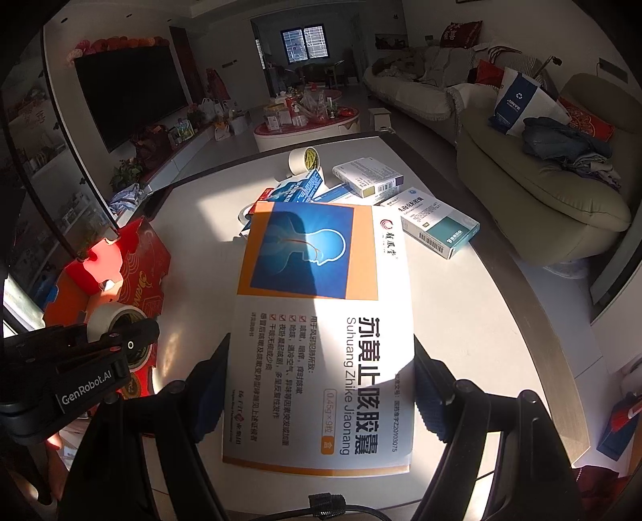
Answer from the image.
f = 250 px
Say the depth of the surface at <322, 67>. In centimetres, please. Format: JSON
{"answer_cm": 424.8}

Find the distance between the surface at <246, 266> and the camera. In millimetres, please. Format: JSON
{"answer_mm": 110}

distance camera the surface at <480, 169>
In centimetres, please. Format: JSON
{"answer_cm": 89.2}

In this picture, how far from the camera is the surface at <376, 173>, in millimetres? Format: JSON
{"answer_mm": 330}

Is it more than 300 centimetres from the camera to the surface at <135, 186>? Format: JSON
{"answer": false}

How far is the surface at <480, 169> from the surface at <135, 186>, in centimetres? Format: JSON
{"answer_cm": 240.4}

